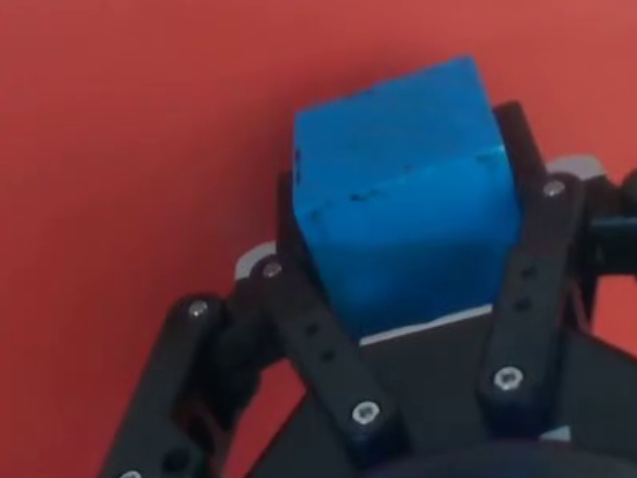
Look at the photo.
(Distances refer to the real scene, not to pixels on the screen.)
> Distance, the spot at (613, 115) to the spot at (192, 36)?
roughly 12.9 cm
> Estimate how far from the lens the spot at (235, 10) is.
roughly 28.7 cm
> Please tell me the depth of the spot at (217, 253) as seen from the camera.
roughly 32.8 cm
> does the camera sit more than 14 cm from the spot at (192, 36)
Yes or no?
yes
